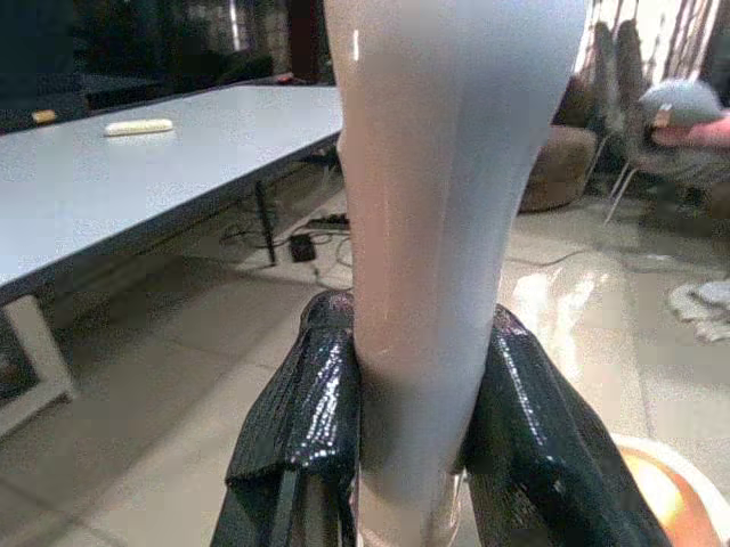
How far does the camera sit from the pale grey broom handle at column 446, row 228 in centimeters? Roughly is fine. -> 6 centimeters.
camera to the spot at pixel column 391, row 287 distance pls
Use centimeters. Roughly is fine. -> 6 centimeters.
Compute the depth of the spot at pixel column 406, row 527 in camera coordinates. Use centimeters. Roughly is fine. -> 9 centimeters.
